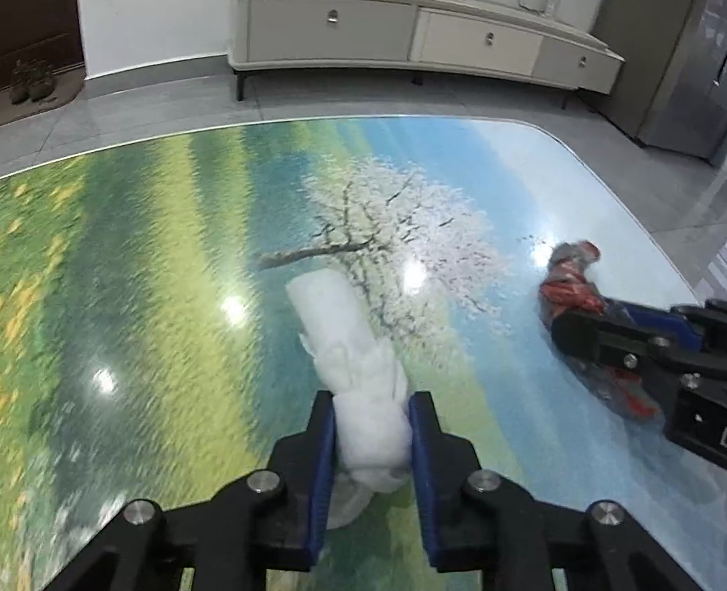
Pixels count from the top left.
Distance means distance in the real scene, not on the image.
If I drew a straight line from point [193, 282] to point [333, 351], how long would it be?
About 3.1 in.
Say the depth of point [654, 231].
About 44.9 in.
Give a pixel on a white crumpled tissue, and its distance along the optical axis in inches. It may not be in the frame, in which case answer null.
[351, 341], 5.0 in
